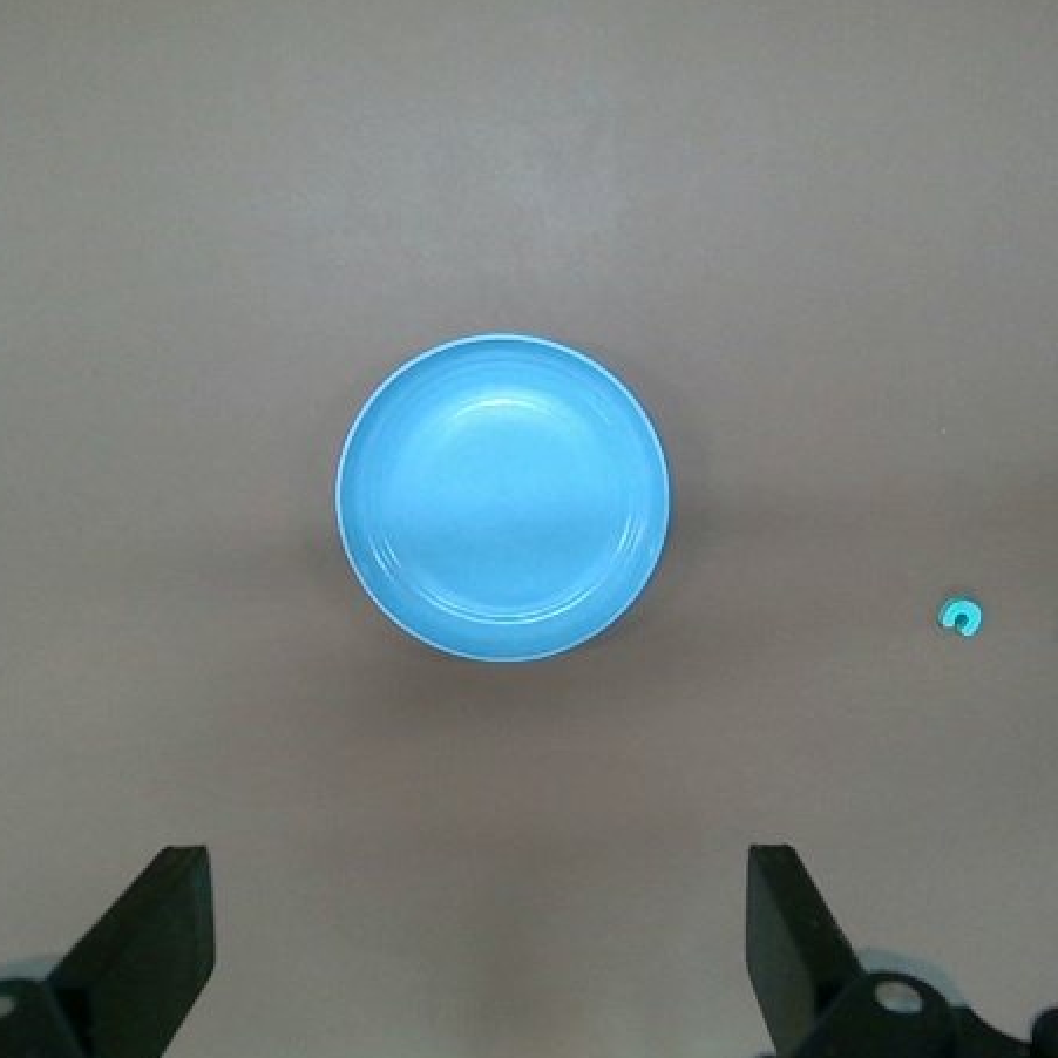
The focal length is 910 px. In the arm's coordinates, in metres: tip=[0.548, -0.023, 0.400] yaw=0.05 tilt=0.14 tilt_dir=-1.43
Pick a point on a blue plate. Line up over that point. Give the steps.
Blue plate: pixel (503, 475)
Where the gripper would land: (513, 474)
Gap right in the picture ≈ -0.006 m
Gap up in the picture ≈ -0.001 m
Picture right, in the arm's axes = (cos(yaw), sin(yaw)) = (cos(0.05), sin(0.05)) = (0.999, 0.050)
Picture up, in the arm's axes = (-sin(yaw), cos(yaw)) = (-0.050, 0.999)
Move = gap right × picture right + gap up × picture up = -0.006 × (0.999, 0.050) + (-0.001) × (-0.050, 0.999) = (-0.006, -0.001) m
New position = tip + move = (0.548, -0.023) + (-0.006, -0.001) = (0.542, -0.024) m
Distance to move = √((-0.006)² + (-0.001)²) = 0.006 m
Lined up to begin with (within 0.02 m)? 0.006 < 0.02, so yes
